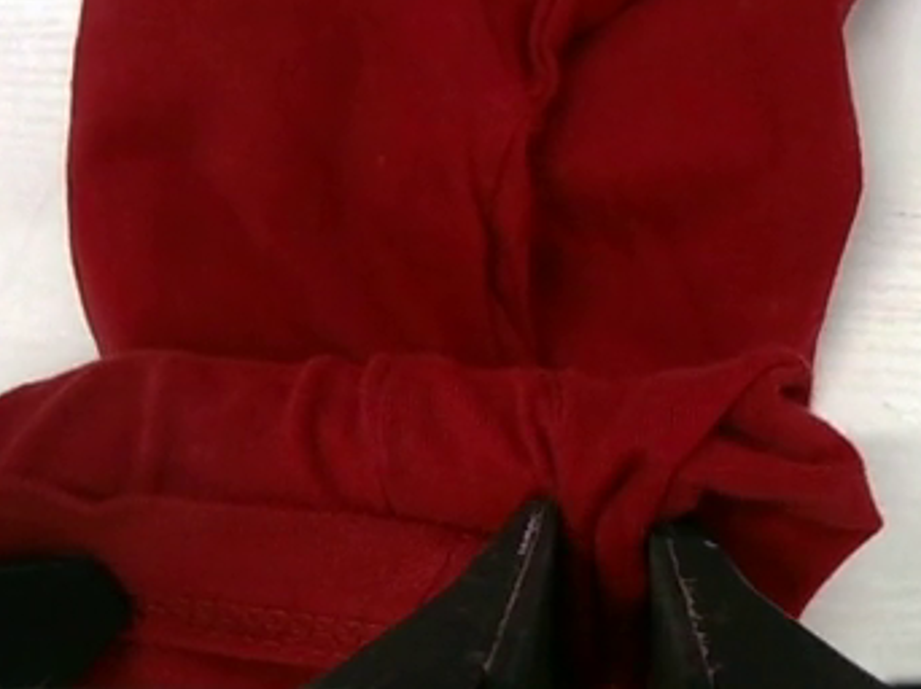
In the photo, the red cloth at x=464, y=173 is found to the left of the gripper.
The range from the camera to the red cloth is 19.1 cm.
